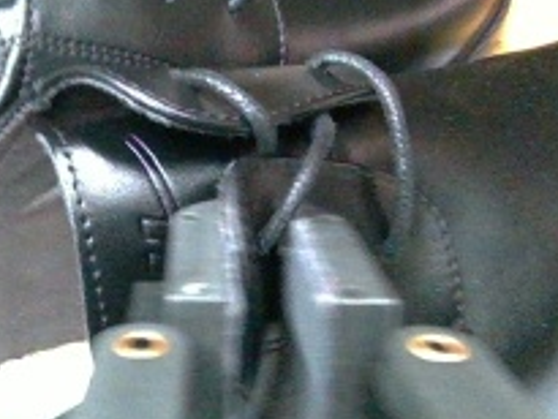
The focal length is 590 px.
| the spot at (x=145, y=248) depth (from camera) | 9.6 cm |
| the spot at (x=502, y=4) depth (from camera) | 24.2 cm |
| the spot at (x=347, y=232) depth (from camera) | 9.2 cm |
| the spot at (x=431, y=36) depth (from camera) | 21.4 cm |
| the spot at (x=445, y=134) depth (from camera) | 13.0 cm |
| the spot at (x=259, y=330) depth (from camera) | 8.9 cm |
